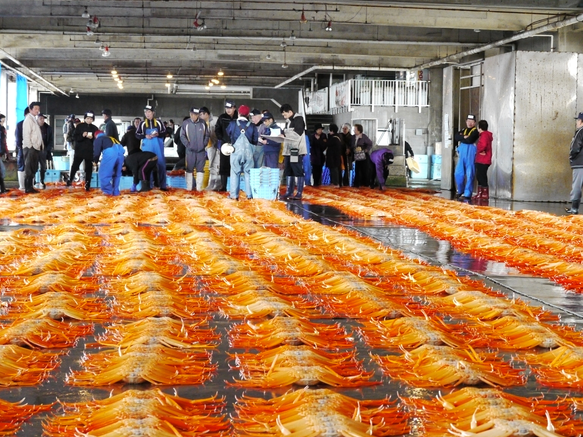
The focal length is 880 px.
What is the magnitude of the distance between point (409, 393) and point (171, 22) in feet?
69.9

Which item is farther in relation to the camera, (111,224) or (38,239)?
(111,224)

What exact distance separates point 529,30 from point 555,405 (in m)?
19.1

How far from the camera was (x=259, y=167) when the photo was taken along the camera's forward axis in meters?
15.8

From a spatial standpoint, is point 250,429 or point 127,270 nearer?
point 250,429

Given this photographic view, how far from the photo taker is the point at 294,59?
1217 inches

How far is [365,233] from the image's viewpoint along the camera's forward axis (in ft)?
33.3

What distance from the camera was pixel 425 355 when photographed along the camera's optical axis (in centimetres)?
417

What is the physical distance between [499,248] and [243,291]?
350cm

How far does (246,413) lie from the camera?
335cm

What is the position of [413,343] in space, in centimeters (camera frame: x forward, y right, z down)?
(451, 62, 64)

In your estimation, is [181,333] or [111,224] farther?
[111,224]

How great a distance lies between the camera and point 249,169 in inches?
615

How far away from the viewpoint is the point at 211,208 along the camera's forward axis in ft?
43.4

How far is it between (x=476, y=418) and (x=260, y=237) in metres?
5.99

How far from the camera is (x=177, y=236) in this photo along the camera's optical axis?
9.46 meters

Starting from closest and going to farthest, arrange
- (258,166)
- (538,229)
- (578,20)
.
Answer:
(538,229) → (258,166) → (578,20)

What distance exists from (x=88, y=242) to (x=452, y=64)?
17.1m

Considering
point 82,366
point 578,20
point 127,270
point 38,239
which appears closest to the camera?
point 82,366

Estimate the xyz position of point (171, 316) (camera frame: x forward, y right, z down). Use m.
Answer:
(5.13, -0.69, 0.57)

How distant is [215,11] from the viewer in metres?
22.4

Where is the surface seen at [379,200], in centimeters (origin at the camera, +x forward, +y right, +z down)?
(1647, 164, -33)

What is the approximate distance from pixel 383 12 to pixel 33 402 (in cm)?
1878
